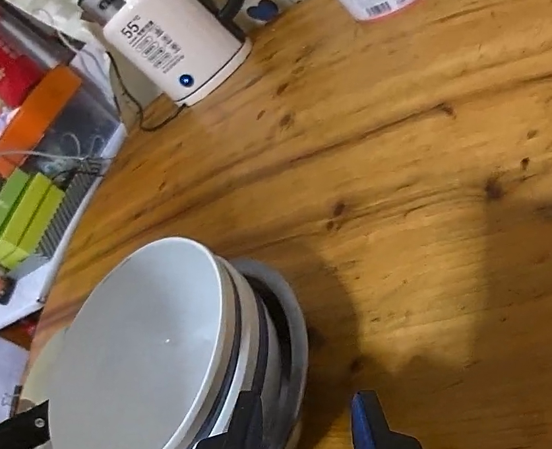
Find the real distance, not the image one, between the spot at (535, 436) and the spot at (130, 299). Report lengths in centimeters. Reply in plain English. Somewhere around 19 centimeters.
Please give distance of the spot at (331, 144) from the spot at (435, 276). Report lengths in centimeters. Reply in plain English. ~14 centimeters
Estimate depth: the spot at (466, 426). Report lengths in centimeters. Reply in plain English. Looks like 12 centimeters.
